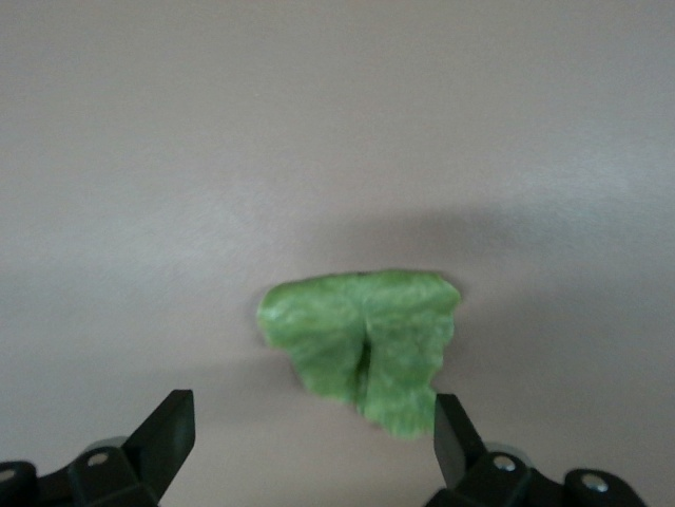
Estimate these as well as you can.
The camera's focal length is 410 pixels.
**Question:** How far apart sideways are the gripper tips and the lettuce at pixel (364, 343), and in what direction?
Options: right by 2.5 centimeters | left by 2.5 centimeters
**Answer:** right by 2.5 centimeters

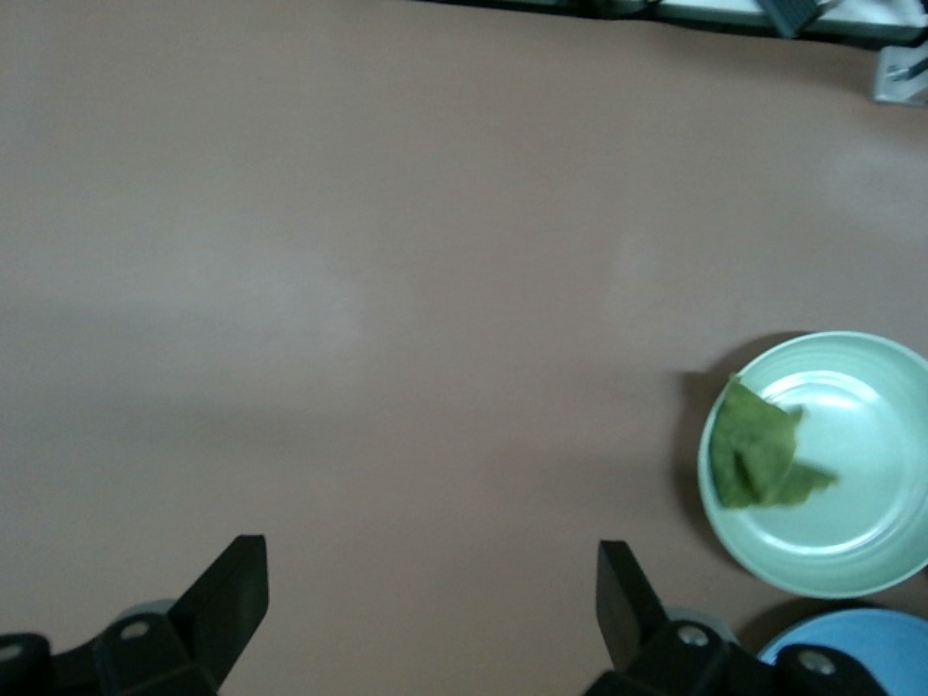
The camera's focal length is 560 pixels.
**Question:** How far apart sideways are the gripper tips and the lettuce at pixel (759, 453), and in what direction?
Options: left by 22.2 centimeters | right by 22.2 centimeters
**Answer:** right by 22.2 centimeters

